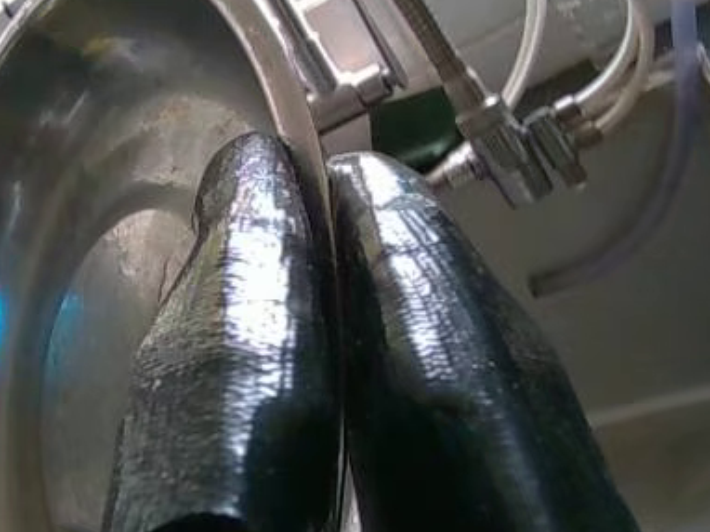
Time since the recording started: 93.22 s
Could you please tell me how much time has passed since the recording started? 93.22 s
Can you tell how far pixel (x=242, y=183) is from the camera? Roughly 7.8 cm
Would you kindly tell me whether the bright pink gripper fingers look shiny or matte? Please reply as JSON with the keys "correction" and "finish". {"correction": "The gripper fingers are black, not bright pink.", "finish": "shiny"}
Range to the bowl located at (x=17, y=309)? Roughly 22.3 cm
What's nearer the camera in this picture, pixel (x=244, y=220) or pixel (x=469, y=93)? Pixel (x=244, y=220)
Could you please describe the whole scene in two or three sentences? Two glossy black gripper fingers are closed on either side of the rim of a shiny metal bowl, which fills the left side of the view. Behind them, at the upper right, are metal fittings with several hoses and tubes, set against a plain greyish background.
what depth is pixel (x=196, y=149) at Roughly 17.0 cm
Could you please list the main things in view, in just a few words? Gripper fingers, metal bowl, tubes, metal fittings
